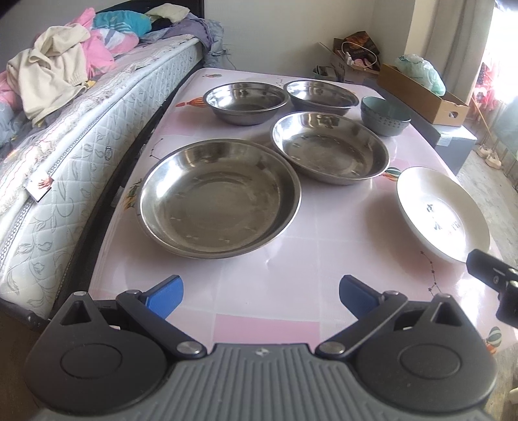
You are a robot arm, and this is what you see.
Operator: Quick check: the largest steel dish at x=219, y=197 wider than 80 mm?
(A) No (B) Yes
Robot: B
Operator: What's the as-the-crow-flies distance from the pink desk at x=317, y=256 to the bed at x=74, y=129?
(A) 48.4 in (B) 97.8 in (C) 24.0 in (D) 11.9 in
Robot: C
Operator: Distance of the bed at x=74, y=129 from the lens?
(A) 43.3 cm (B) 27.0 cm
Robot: A
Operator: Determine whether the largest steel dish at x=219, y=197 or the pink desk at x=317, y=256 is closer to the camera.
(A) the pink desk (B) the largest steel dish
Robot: A
